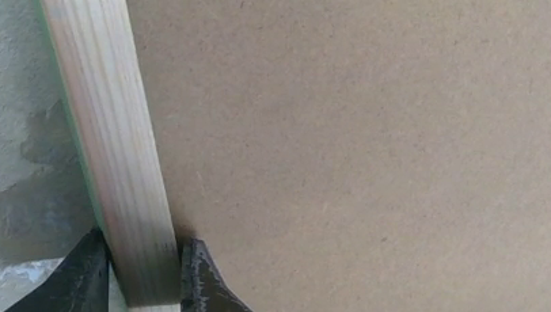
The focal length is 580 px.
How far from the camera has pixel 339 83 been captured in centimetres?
15.0

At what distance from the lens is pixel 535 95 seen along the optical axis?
0.188 m

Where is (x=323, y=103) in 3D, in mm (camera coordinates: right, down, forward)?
(11, -13, 150)

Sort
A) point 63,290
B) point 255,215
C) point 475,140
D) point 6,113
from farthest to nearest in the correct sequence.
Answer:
1. point 475,140
2. point 255,215
3. point 6,113
4. point 63,290

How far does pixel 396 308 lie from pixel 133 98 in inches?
5.24

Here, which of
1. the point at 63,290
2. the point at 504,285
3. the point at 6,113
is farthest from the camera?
the point at 504,285

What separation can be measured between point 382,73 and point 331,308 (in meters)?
0.081

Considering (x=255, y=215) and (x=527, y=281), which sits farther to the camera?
(x=527, y=281)

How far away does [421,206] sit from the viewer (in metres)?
0.189

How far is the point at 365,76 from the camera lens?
0.500ft

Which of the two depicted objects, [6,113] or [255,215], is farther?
[255,215]

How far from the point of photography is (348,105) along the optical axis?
0.506 ft

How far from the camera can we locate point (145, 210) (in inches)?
5.23

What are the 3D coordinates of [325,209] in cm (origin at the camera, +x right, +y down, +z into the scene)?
(1.3, 1.5, 16.9)

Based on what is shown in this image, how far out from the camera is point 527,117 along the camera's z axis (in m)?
0.191

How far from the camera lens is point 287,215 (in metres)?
0.163

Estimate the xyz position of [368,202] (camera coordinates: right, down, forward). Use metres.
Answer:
(0.026, 0.014, 0.176)

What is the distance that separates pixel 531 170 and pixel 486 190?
18mm

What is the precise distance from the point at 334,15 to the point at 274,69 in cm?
1.8

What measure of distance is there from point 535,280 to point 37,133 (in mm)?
203

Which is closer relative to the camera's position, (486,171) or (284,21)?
(284,21)

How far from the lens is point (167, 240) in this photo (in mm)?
139
